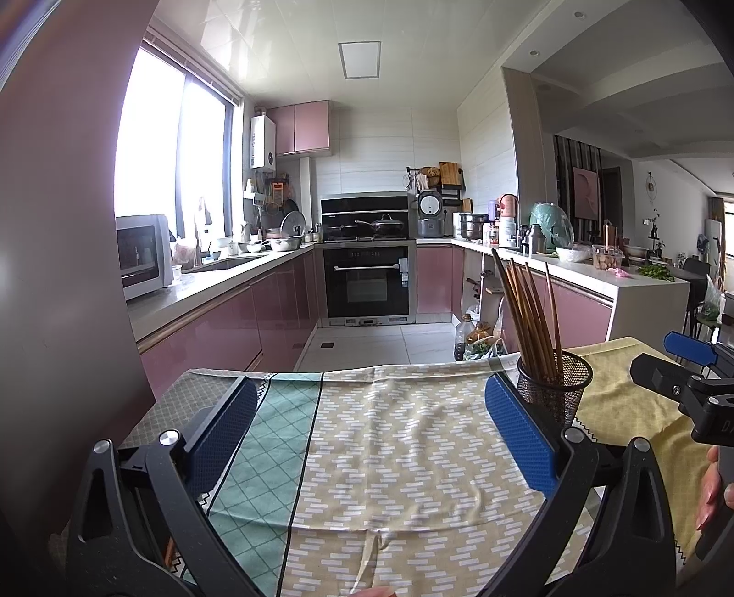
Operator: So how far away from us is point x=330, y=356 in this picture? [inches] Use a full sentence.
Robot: The camera is separated from point x=330, y=356 by 82.9 in.
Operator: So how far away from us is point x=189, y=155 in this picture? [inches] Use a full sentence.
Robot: The camera is separated from point x=189, y=155 by 59.9 in.
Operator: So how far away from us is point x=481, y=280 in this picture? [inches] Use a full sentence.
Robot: The camera is separated from point x=481, y=280 by 74.1 in.
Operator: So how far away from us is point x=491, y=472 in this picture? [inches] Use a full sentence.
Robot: The camera is separated from point x=491, y=472 by 9.1 in.
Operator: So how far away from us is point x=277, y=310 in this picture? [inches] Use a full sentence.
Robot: The camera is separated from point x=277, y=310 by 59.7 in.
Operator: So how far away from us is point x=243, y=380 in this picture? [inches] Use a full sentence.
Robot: The camera is separated from point x=243, y=380 by 4.0 in.
